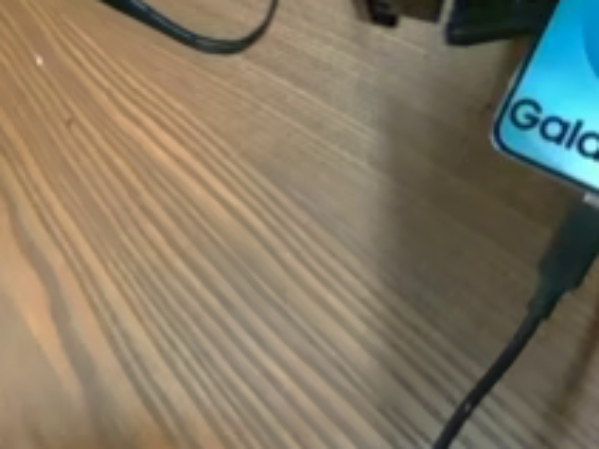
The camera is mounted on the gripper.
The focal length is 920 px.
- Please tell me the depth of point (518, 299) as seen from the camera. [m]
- 0.293m.
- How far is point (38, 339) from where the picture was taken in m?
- 0.481m.
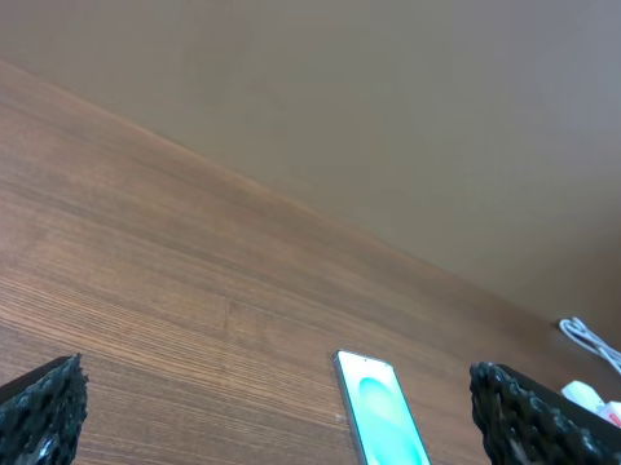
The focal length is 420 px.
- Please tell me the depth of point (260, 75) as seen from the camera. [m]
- 0.546m.
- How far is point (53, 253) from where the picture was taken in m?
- 0.311m.
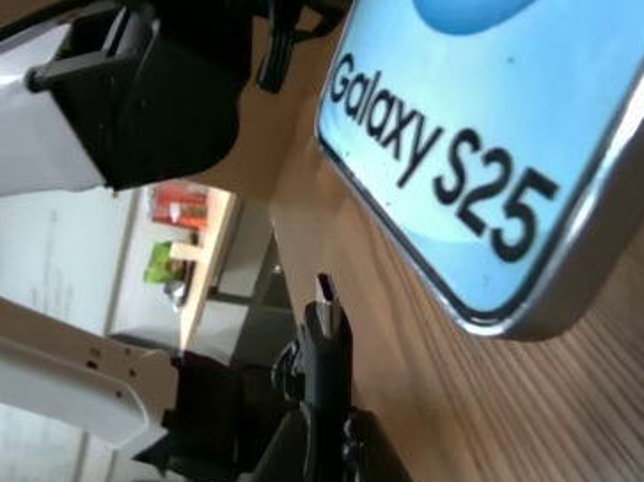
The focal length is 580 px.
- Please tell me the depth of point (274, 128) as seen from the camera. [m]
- 0.898m.
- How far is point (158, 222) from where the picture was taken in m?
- 2.252m.
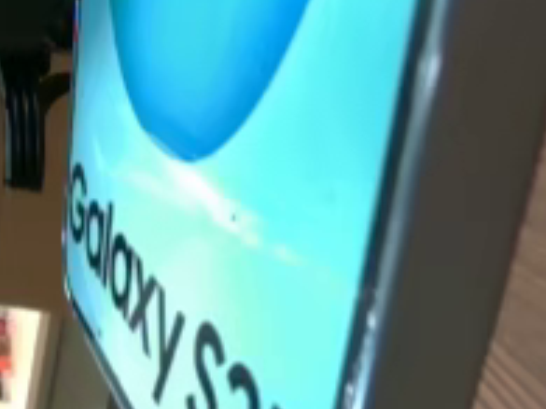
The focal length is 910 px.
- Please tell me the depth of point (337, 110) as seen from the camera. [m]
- 0.046m.
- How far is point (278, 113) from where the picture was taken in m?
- 0.053m.
